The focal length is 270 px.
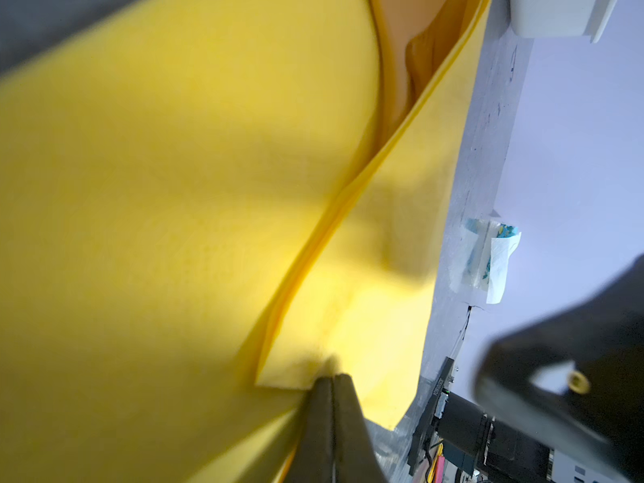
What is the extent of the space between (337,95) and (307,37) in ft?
0.048

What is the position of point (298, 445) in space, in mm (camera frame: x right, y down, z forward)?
(-6, 48, 69)

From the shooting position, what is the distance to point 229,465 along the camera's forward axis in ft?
0.219

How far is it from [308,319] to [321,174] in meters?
0.037

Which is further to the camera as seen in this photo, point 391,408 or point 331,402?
point 391,408

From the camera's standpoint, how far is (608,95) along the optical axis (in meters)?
0.473

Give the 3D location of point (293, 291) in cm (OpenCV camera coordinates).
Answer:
(-0.7, 1.2, 7.0)

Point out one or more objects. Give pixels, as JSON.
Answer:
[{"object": "black bracket", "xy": [440, 382]}]

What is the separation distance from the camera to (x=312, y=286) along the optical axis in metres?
0.073

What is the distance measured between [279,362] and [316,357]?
16 millimetres

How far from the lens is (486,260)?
551 millimetres

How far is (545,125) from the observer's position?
52.4cm

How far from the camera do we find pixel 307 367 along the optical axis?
0.265ft

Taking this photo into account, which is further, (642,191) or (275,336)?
(642,191)

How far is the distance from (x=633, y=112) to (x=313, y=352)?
710mm

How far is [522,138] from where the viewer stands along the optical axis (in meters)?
0.547

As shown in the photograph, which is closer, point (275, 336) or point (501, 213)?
point (275, 336)

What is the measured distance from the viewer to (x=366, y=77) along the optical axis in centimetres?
7.4
